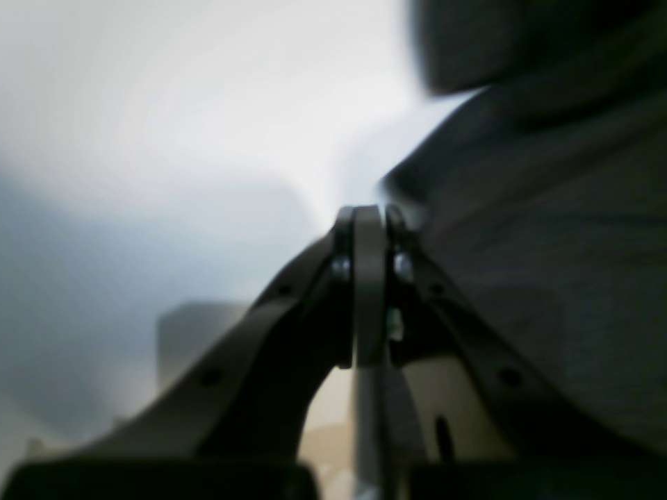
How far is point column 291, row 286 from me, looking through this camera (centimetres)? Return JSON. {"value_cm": 8.7}
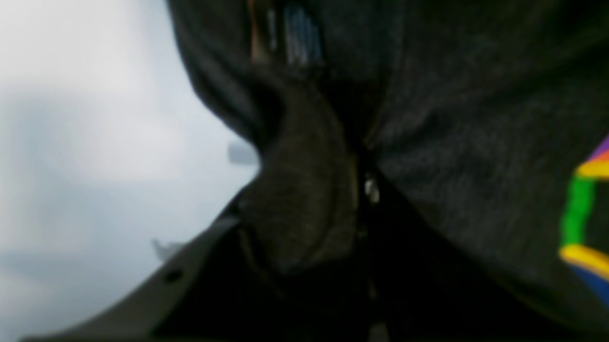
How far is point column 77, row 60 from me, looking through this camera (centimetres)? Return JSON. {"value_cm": 10.8}
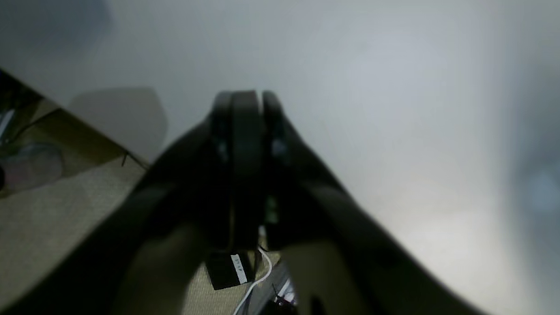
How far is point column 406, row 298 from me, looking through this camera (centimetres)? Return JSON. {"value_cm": 5.8}
